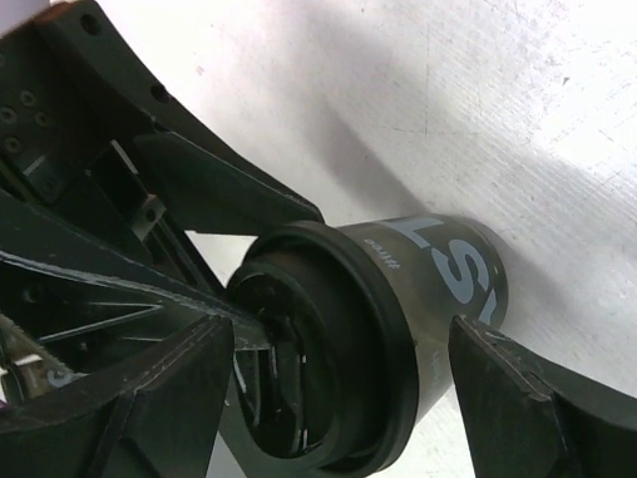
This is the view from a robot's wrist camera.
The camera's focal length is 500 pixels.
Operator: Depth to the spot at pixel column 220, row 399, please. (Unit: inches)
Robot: 5 inches.
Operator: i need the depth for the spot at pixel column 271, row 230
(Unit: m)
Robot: 0.18 meters.
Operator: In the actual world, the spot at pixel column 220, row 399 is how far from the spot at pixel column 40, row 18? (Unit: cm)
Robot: 14 centimeters.
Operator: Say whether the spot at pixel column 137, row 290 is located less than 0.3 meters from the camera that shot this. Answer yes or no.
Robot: Yes.
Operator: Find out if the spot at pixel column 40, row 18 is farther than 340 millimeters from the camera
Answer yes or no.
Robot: No.
